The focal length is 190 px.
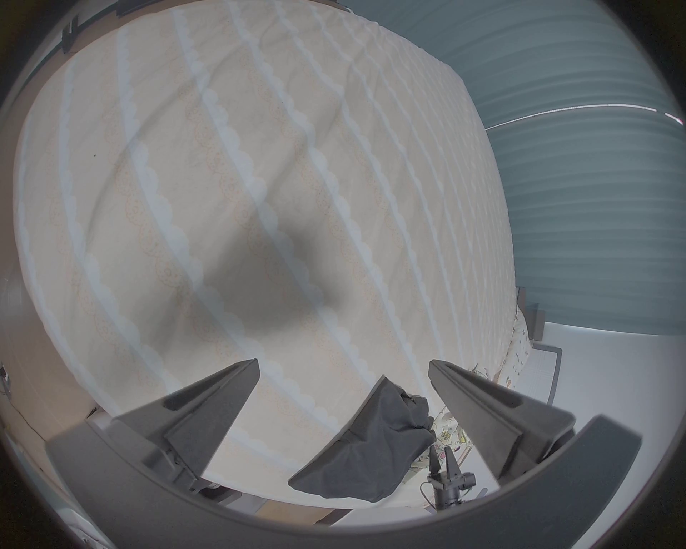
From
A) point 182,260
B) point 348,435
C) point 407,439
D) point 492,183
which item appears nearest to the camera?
point 182,260

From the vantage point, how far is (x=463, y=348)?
1.369 feet

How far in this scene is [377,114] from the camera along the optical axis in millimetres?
218

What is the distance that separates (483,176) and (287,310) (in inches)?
29.16

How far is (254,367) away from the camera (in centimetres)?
8.7

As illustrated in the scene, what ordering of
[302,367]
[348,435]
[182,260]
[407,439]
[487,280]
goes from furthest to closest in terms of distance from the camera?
[487,280], [407,439], [348,435], [302,367], [182,260]

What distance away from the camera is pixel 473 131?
501 mm

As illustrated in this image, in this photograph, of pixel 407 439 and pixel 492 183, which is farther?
pixel 492 183

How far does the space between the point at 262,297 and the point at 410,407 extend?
30.6 centimetres

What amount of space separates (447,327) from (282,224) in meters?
0.364

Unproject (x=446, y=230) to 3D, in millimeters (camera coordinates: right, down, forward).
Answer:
(200, -84, 322)

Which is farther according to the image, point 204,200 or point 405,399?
point 405,399

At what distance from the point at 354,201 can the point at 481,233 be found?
472 mm

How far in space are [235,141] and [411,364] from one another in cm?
37.1

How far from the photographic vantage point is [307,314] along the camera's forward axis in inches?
6.98

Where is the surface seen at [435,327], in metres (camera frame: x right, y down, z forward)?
(0.172, 0.097, 0.314)

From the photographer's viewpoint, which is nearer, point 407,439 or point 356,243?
point 356,243

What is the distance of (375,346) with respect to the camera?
0.231 metres

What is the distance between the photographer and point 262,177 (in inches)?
5.69

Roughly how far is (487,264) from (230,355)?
67.6 centimetres

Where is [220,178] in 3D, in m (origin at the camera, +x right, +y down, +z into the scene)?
(-0.100, -0.079, 0.125)

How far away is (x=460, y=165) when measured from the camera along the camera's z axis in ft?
1.233

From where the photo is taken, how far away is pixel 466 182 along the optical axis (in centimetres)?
39.3
